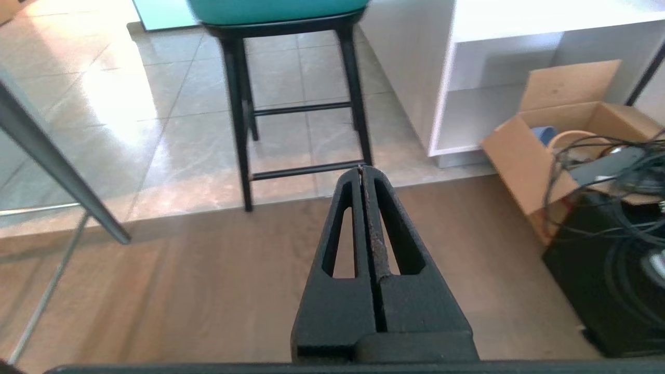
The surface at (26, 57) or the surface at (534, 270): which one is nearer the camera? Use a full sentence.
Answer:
Weighing the surface at (26, 57) against the surface at (534, 270) for camera distance, the nearer is the surface at (534, 270).
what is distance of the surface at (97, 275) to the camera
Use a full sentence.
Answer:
The distance between the lens and the surface at (97, 275) is 92.5 centimetres.
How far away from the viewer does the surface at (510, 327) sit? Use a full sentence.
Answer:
The distance from the camera to the surface at (510, 327) comes out to 76.6 centimetres.
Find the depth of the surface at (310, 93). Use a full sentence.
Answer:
The range from the camera to the surface at (310, 93) is 157.3 centimetres.
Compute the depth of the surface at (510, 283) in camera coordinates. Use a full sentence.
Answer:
Seen from the camera, the surface at (510, 283) lies at a depth of 84.2 centimetres.
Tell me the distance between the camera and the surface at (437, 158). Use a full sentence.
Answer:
The estimated depth of the surface at (437, 158) from the camera is 113.5 centimetres.
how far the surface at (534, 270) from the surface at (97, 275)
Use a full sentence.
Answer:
The segment joining the surface at (534, 270) and the surface at (97, 275) has a length of 118.3 centimetres.
